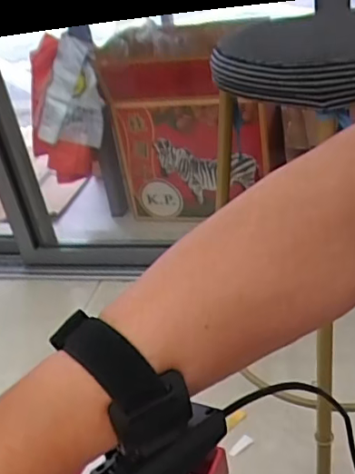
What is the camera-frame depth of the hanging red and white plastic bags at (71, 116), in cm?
150.2
